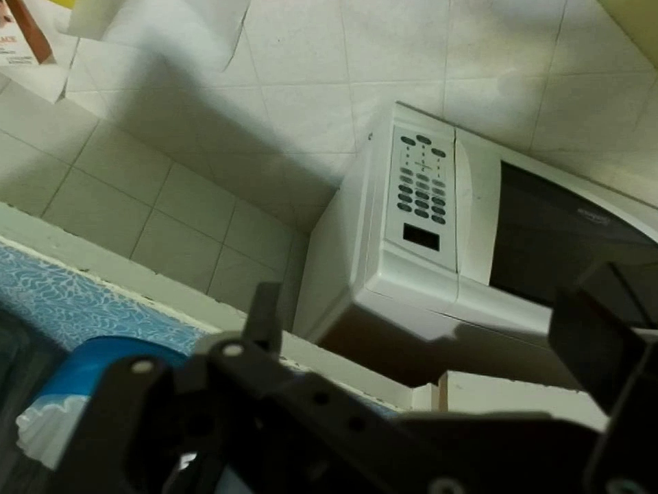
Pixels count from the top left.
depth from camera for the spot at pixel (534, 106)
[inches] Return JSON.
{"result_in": 23.3}
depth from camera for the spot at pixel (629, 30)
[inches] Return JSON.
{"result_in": 20.1}
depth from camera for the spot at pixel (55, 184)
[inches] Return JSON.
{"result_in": 24.4}
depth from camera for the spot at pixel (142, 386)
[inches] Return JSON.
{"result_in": 3.9}
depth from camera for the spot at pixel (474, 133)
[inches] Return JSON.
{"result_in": 25.0}
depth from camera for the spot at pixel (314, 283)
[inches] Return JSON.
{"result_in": 26.4}
